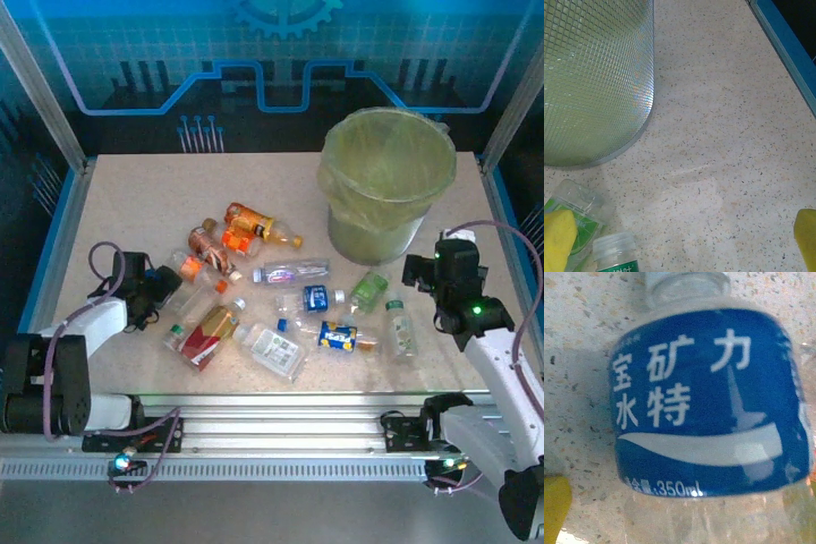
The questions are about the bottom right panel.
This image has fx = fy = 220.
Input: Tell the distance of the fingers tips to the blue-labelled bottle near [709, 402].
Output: about 5 centimetres
